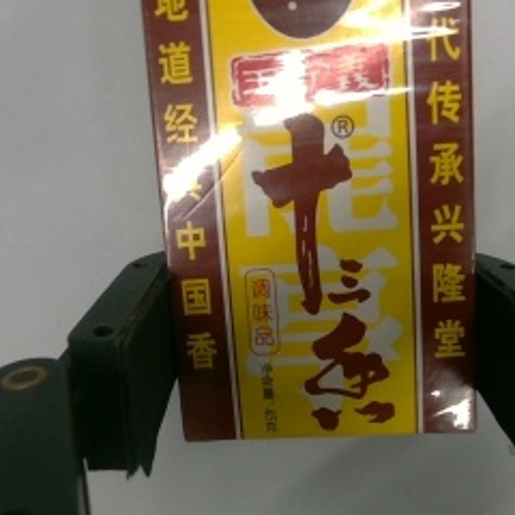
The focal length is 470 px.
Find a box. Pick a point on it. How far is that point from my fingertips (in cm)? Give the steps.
Where the fingertips would meet: pixel (308, 288), depth ~ 11.4 cm
Box: pixel (310, 91), depth ~ 7.4 cm
Forward = object depth - fingertip depth = 7.4 - 11.4 = -4.0 cm
Right of the fingertips ~ -0.3 cm
Down from the fingertips ~ -3.4 cm
Straight-line distance = sqrt(forward**2 + right**2 + down**2) = sqrt((-4.0)**2 + (-0.3)**2 + (-3.4)**2) = 5.3 cm
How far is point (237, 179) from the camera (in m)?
0.08
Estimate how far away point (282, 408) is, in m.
0.08
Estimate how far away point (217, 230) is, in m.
0.08
